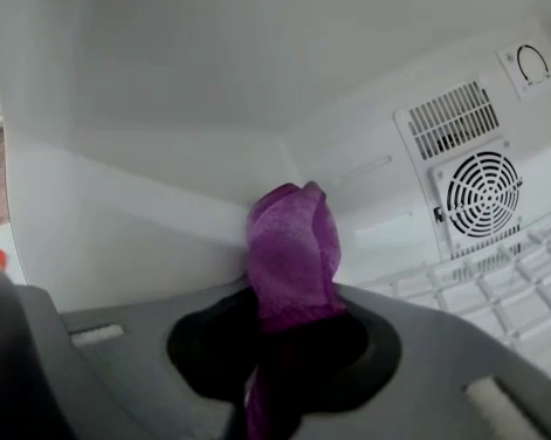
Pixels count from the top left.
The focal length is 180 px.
- The purple cloth @ (293, 249) vs the spot at pixel (385, 205): is the first one nearer the camera?
Options: Yes | No
- Yes
- The spot at pixel (286, 138) is less than 30 centimetres from camera, true?
Options: Yes | No
- Yes
- The spot at pixel (388, 152) farther than the spot at pixel (261, 247) by?
Options: 1.4 centimetres | 0.7 centimetres | 2.9 centimetres | 0.4 centimetres
- 2.9 centimetres
- Which of the spot at pixel (446, 203) and the spot at pixel (445, 122) is the camera farther from?
Options: the spot at pixel (446, 203) | the spot at pixel (445, 122)
- the spot at pixel (446, 203)
- How far away does the spot at pixel (381, 118) sit from the point where this was shot?
Options: 19.1 centimetres | 11.9 centimetres
- 11.9 centimetres
- How far does the spot at pixel (286, 138) sit from the purple cloth @ (293, 249)?
Options: 12.2 centimetres | 42.3 centimetres | 22.7 centimetres
- 12.2 centimetres
